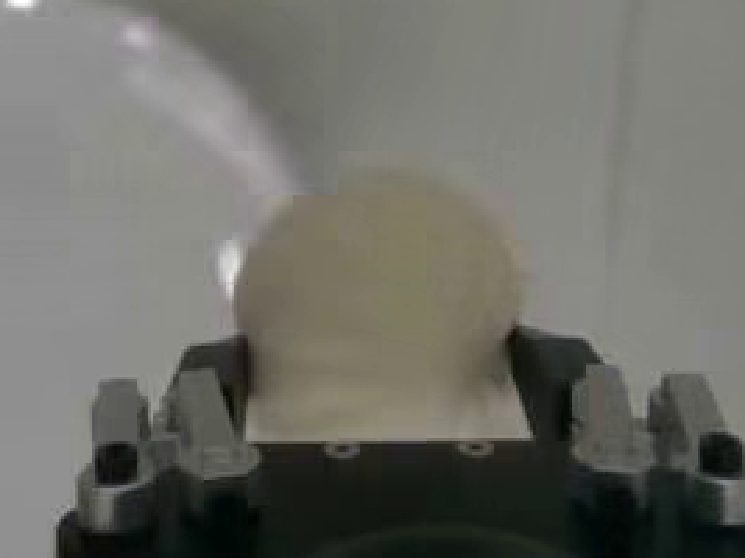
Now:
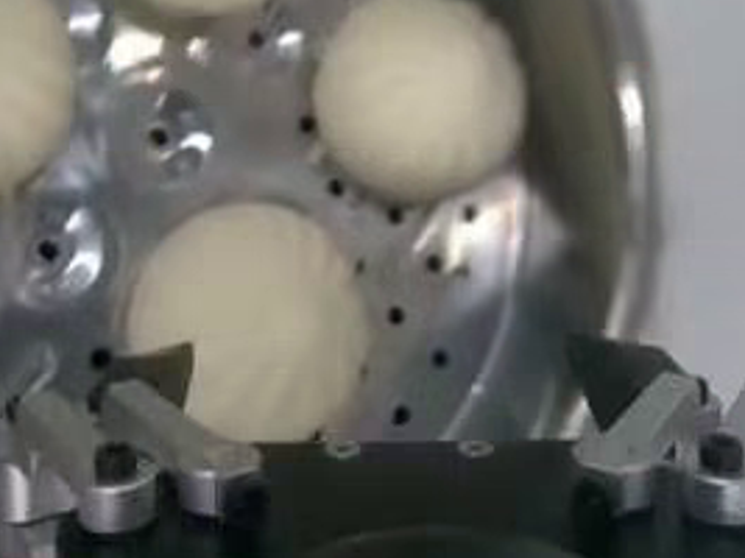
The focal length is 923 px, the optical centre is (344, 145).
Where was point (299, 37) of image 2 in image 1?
out of view
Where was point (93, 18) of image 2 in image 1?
out of view
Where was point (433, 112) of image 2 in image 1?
out of view
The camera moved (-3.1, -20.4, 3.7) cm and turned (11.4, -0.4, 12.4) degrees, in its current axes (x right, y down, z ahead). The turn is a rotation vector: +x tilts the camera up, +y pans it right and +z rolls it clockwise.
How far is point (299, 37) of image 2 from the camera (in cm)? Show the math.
Same point in image 1: out of view, so can't triangulate
Depth ≈ 33.0 cm
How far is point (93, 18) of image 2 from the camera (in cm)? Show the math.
Same point in image 1: out of view, so can't triangulate
Depth ≈ 30.4 cm
